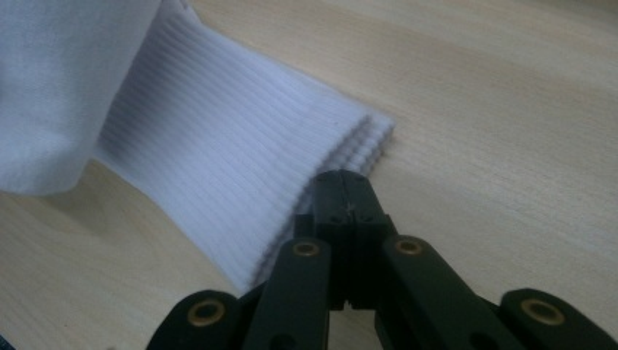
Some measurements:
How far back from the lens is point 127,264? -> Close to 12.8 cm.
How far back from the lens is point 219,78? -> Close to 11.0 cm.
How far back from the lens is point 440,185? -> Close to 10.9 cm.
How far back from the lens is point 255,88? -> Close to 10.5 cm.
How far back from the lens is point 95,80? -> Close to 10.0 cm.
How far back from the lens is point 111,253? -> Close to 13.0 cm.
